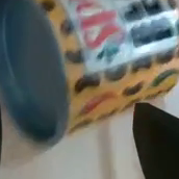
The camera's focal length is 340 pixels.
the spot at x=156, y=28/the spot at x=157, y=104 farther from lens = the spot at x=157, y=104
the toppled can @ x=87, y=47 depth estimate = 11.1 centimetres
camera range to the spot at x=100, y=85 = 11.8 centimetres
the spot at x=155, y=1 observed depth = 13.0 centimetres
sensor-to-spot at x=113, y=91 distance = 12.4 centimetres
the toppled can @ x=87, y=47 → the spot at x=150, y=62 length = 2.8 centimetres
